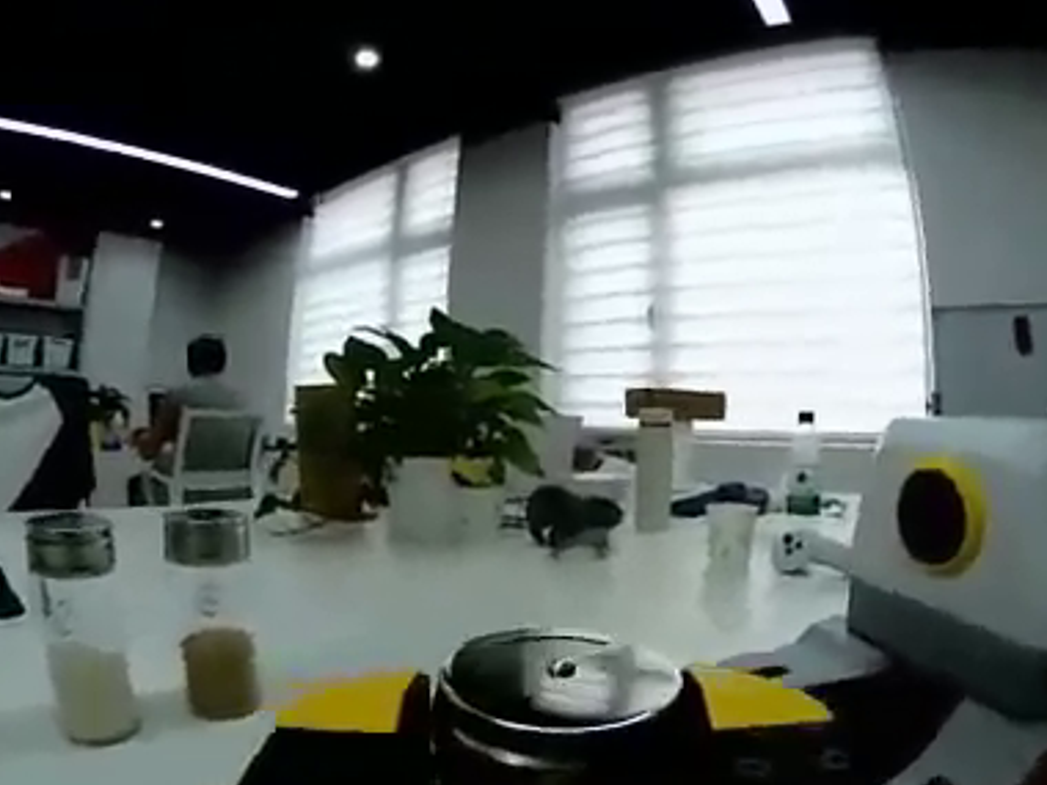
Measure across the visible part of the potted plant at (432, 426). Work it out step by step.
True size ≈ 31.7 cm
Endpoints: (355, 453), (535, 391)
Size in pixels = sqrt((535 - 355)^2 + (453 - 391)^2) = 190 px
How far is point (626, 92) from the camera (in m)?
2.562
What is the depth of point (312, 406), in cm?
100.7
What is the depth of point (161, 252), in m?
4.209
